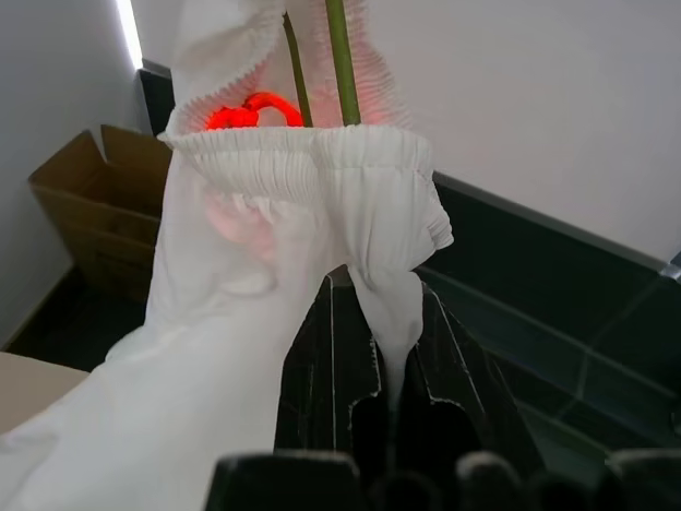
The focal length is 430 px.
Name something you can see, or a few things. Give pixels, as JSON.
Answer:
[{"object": "wire hanger", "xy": [341, 59]}, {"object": "shorts", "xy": [265, 257]}]

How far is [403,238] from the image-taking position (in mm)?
71

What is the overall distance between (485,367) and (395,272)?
0.064ft

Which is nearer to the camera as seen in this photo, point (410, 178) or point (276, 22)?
point (410, 178)

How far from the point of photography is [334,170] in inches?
2.83

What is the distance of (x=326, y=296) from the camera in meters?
0.072

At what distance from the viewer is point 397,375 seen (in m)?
0.066

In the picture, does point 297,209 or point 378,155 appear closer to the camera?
point 378,155

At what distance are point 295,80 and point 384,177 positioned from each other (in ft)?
0.247

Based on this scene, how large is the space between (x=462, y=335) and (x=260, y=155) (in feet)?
0.220

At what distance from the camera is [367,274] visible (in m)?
0.071

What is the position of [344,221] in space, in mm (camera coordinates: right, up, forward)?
(1, 6, 72)

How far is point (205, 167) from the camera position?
0.119 meters

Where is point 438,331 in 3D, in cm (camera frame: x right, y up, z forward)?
(1.5, -1.2, 6.7)

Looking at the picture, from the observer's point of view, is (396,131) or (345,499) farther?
(396,131)

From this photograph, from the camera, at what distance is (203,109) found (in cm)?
13.2

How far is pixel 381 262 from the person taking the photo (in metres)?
0.070

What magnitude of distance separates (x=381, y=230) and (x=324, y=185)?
0.013 meters
